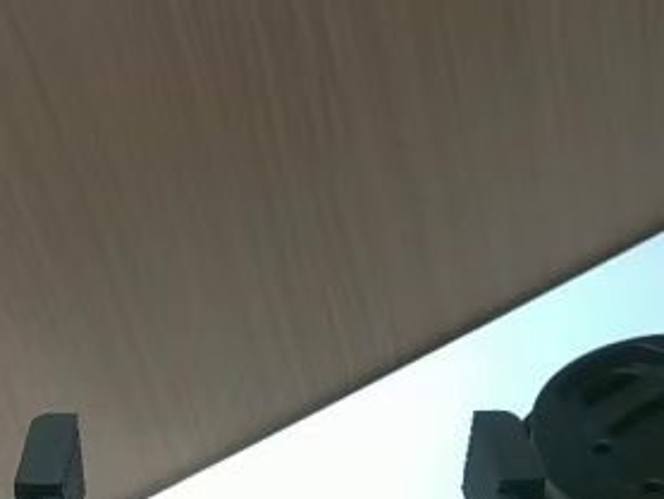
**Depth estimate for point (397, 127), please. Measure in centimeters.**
42.6 cm.

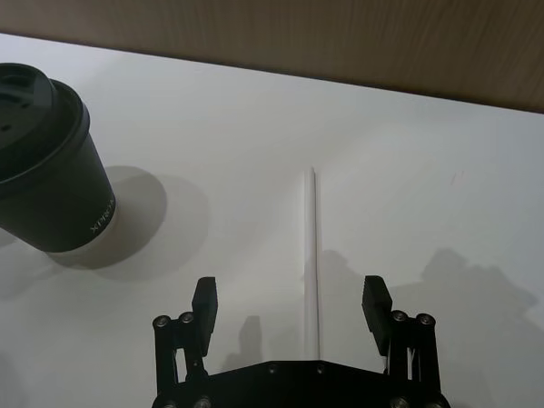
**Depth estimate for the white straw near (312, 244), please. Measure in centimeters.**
25.7 cm.

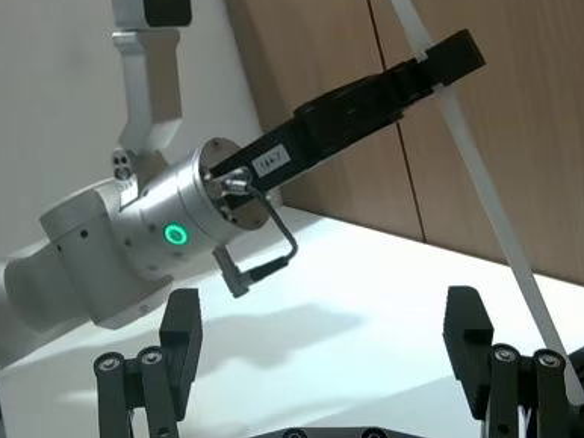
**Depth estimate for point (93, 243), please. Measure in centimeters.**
36.4 cm.

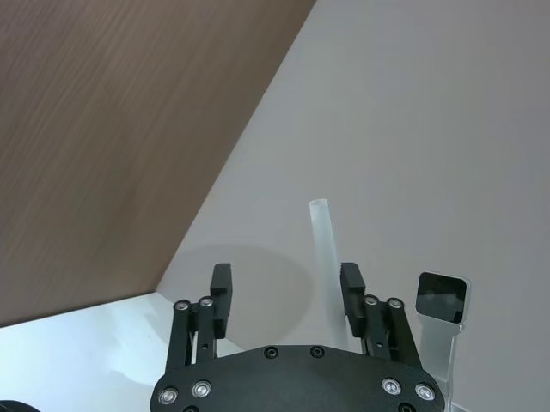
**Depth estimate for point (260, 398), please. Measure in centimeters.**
11.8 cm.

